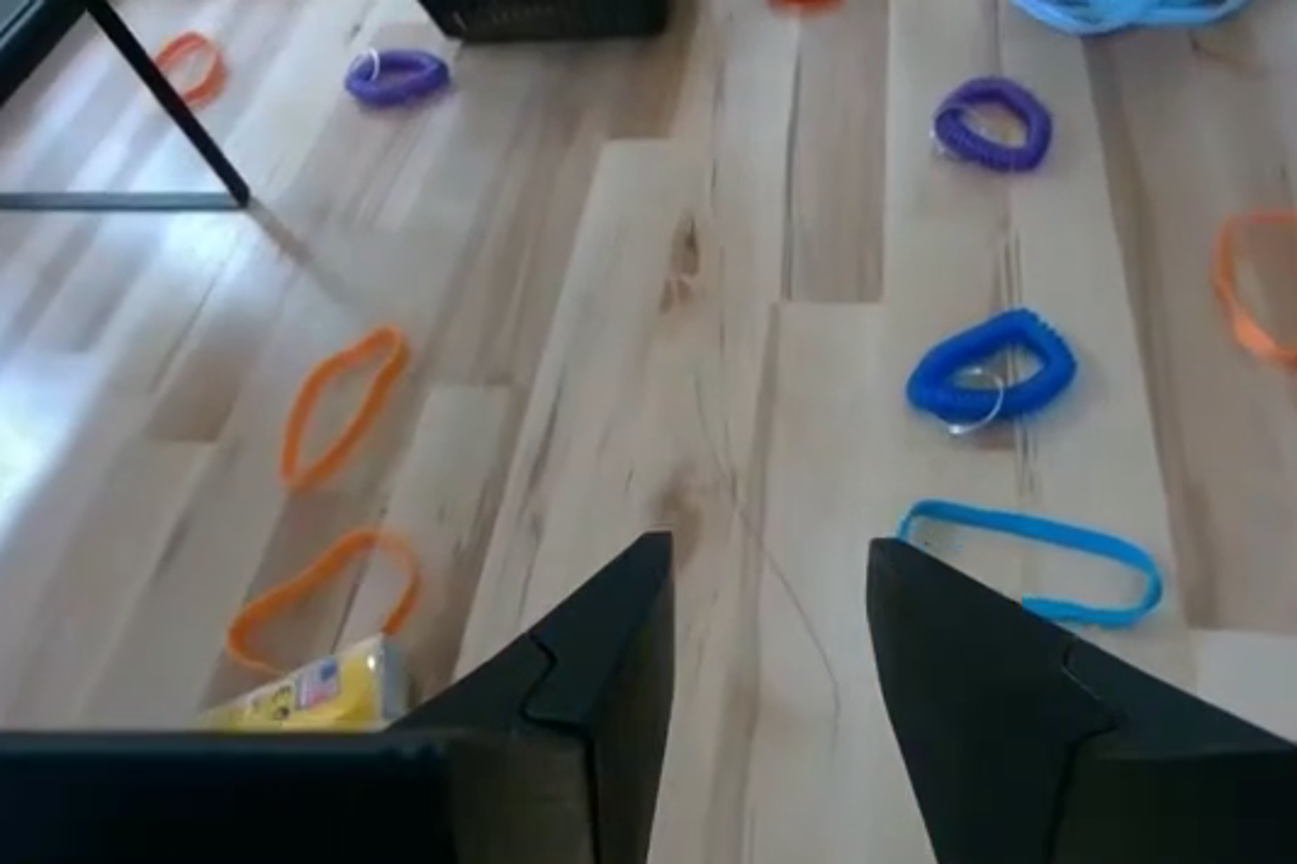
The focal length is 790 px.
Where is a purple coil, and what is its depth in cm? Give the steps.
Pixel: (964, 144)
Opposite edges: (940, 105), (1049, 141)
Span in pixels = √((1049 − 940)² + (141 − 105)²) = 115 px
True span ≈ 5.0 cm
Depth = focal length × true span ÷ span in pixels = 790 × 5.0 ÷ 115 = 34.3 cm
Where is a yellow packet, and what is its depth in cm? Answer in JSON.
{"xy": [346, 692], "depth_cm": 23.4}
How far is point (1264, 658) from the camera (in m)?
0.218
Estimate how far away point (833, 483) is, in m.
0.268
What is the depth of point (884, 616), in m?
0.096
